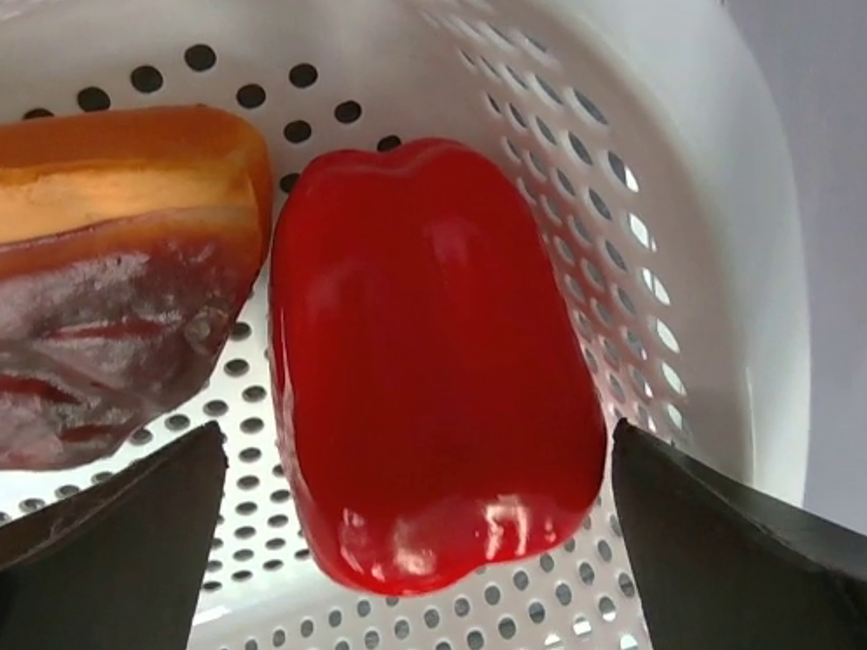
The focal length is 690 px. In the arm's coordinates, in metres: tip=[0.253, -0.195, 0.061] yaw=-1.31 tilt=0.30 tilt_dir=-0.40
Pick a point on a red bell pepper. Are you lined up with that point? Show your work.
Red bell pepper: at (441, 428)
Going straight down, the gripper lands at: (416, 443)
Error right in the picture ≈ 0.001 m
Error up in the picture ≈ 0.024 m
Picture right, in the arm's axes = (cos(yaw), sin(yaw)) = (cos(-1.31), sin(-1.31)) = (0.258, -0.966)
Picture up, in the arm's axes = (-sin(yaw), cos(yaw)) = (0.966, 0.258)
Move = error right · picture right + error up · picture up = 0.001 · (0.258, -0.966) + 0.024 · (0.966, 0.258) = (0.023, 0.005) m
New position = tip + move = (0.253, -0.195) + (0.023, 0.005) = (0.276, -0.190) m
Distance to move = √(0.023² + 0.005²) = 0.024 m
Lined up (within 0.02 m)? 0.024 ≥ 0.02, so no
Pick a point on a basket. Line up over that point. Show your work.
Basket: at (581, 58)
Going straight down, the gripper lands at: (416, 443)
Error right in the picture ≈ 0.018 m
Error up in the picture ≈ 0.083 m
Picture right, in the arm's axes = (cos(yaw), sin(yaw)) = (cos(-1.31), sin(-1.31)) = (0.258, -0.966)
Picture up, in the arm's axes = (-sin(yaw), cos(yaw)) = (0.966, 0.258)
Move = error right · picture right + error up · picture up = 0.018 · (0.258, -0.966) + 0.083 · (0.966, 0.258) = (0.085, 0.004) m
New position = tip + move = (0.253, -0.195) + (0.085, 0.004) = (0.338, -0.191) m
Distance to move = √(0.085² + 0.004²) = 0.085 m
Already lined up (within 0.02 m)? 0.085 ≥ 0.02, so no
